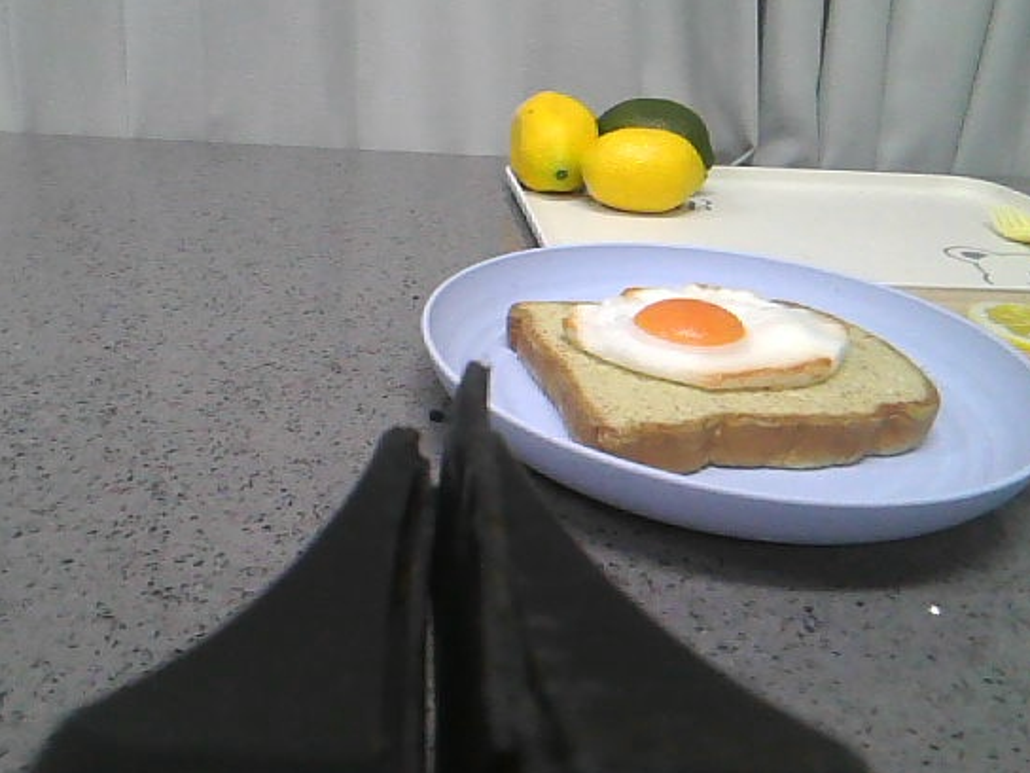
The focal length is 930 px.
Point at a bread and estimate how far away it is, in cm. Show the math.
Position in the image: (877, 404)
Edge pixels: (535, 380), (935, 412)
Span in pixels = √((935 - 535)² + (412 - 380)²) = 401 px
True span ≈ 13.9 cm
Depth = focal length · true span / span in pixels = 930 · 13.9 / 401 = 32.2 cm
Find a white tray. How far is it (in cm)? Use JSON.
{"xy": [887, 228], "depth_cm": 62.7}
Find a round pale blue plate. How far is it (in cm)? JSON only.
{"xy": [991, 442], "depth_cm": 32.4}
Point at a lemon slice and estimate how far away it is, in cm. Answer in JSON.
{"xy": [1029, 326], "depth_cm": 41.3}
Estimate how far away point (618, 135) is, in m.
0.615
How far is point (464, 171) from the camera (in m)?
0.735
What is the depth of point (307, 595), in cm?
7.9
